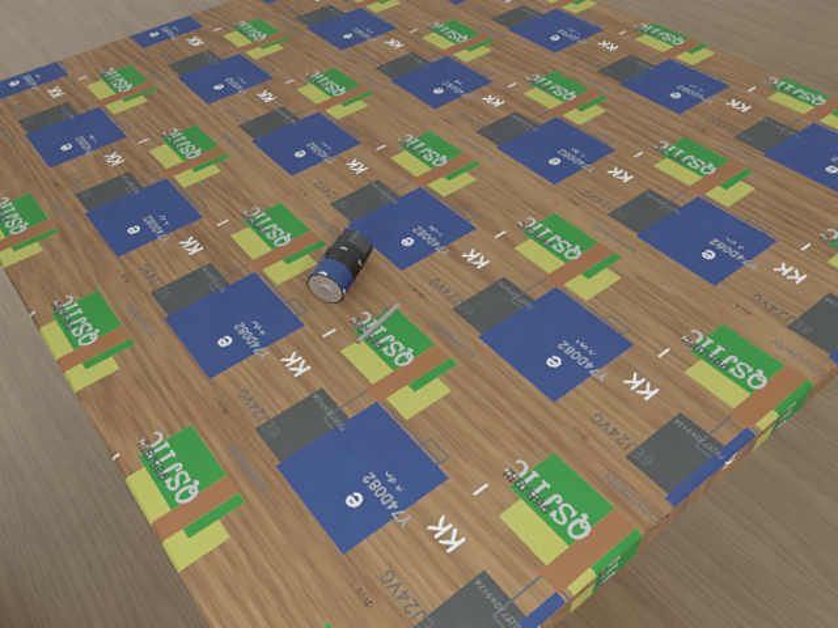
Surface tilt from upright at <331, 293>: 3°
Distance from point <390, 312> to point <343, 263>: 6 centimeters
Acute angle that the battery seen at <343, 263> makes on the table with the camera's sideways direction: 69°
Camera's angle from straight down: 44°
